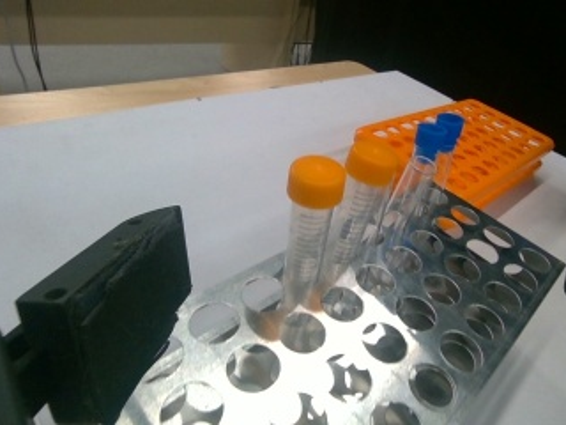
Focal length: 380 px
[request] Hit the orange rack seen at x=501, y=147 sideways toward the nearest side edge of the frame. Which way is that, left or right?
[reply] Right.
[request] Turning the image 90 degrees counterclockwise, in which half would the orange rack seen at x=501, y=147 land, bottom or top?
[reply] Top.
